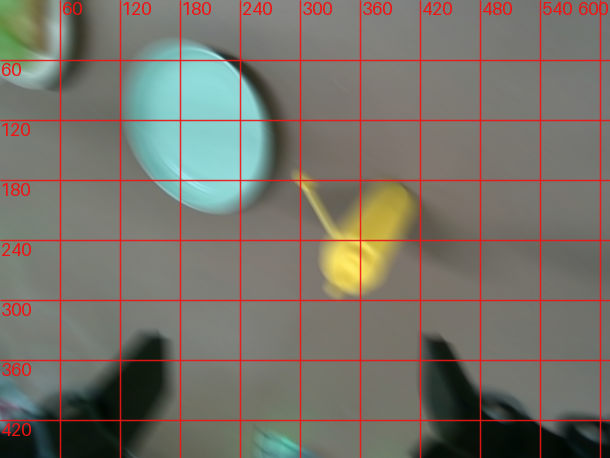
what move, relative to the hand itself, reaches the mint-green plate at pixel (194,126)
Should be 0.149 m left, 0.089 m up and 0.386 m forward.
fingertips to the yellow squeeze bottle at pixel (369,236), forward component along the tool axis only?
About 0.198 m.
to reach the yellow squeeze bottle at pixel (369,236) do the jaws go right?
yes
